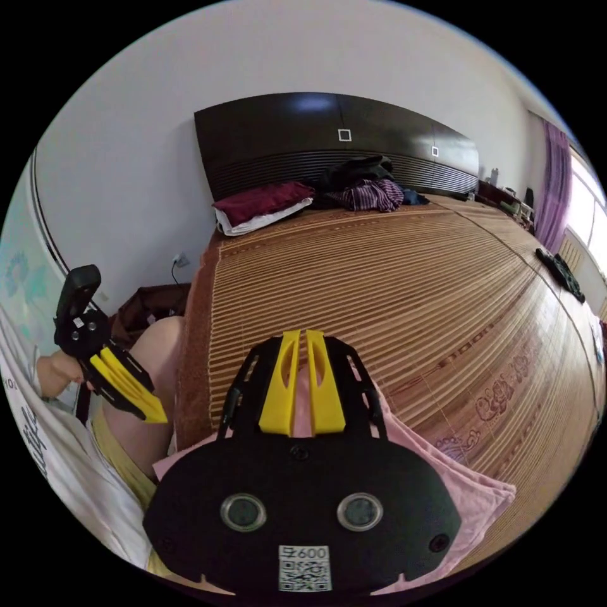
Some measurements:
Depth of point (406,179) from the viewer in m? Its depth is about 1.080 m.
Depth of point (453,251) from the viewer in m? Its depth is about 0.452 m.
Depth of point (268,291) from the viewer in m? Its depth is about 0.411 m.
